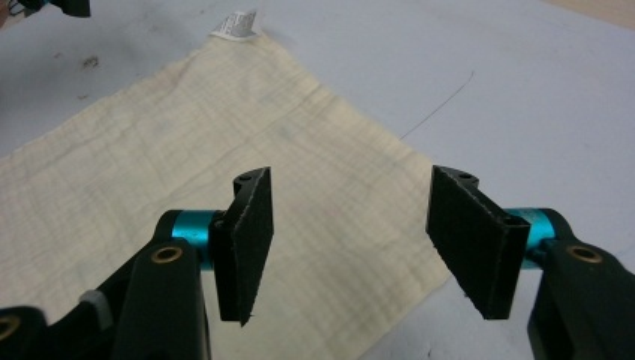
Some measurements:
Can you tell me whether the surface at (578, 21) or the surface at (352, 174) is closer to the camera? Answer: That's the surface at (352, 174).
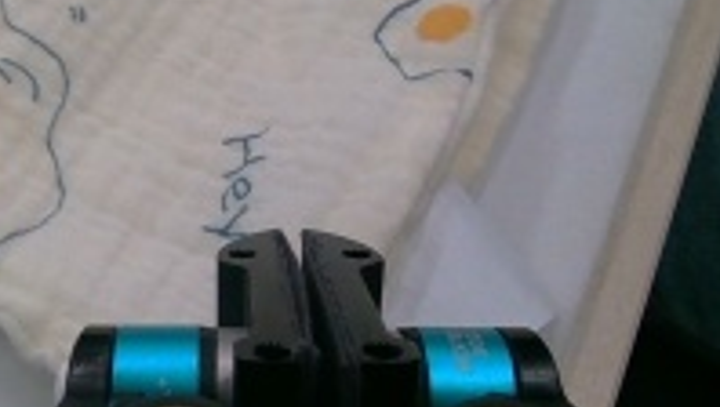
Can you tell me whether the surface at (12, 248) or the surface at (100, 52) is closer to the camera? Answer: That's the surface at (12, 248).
